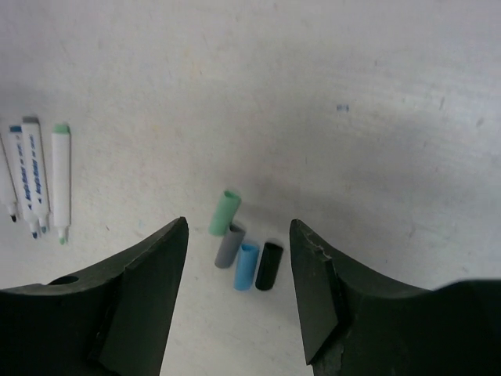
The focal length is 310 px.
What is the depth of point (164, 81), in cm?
21.9
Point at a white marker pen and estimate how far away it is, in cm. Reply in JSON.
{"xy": [35, 166], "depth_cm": 28.6}
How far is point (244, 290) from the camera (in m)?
0.21
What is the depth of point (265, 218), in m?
0.20
